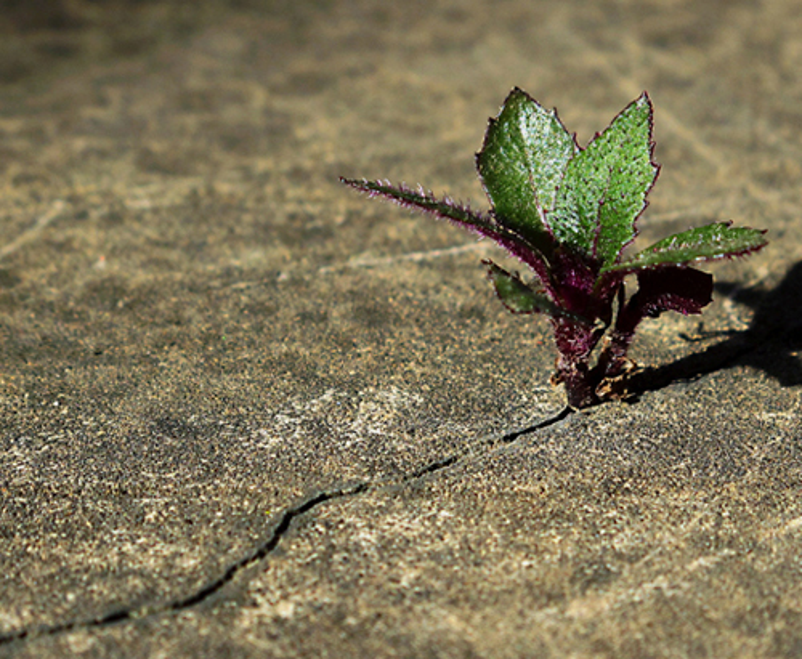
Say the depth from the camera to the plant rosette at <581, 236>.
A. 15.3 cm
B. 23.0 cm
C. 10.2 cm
A
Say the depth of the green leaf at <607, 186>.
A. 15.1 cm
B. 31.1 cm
A
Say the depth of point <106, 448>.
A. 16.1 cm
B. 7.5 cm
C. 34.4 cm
A
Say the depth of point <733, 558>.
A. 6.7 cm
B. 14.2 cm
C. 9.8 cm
B
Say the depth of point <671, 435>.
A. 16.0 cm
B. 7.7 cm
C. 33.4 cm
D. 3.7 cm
A
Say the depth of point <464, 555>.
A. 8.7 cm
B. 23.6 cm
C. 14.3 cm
C
